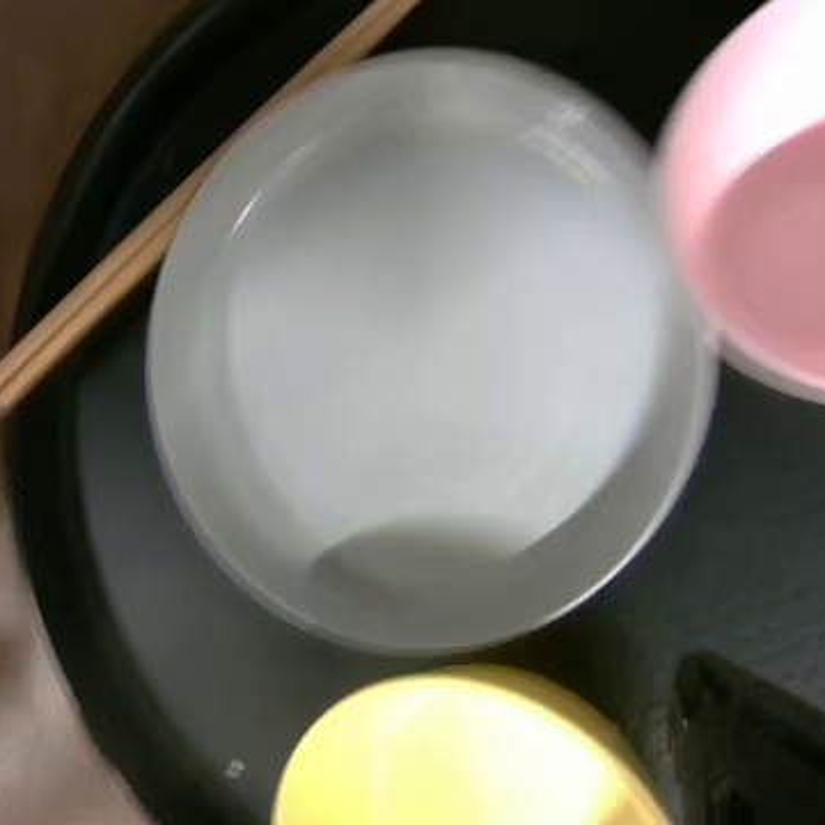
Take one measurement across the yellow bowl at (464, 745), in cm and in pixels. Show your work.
True size ≈ 9.4 cm
Edges: (299, 745), (626, 745)
Apparent size = 626 - 299 = 327 px
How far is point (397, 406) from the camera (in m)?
0.254
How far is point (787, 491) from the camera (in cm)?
20.5
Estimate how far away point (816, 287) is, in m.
0.196
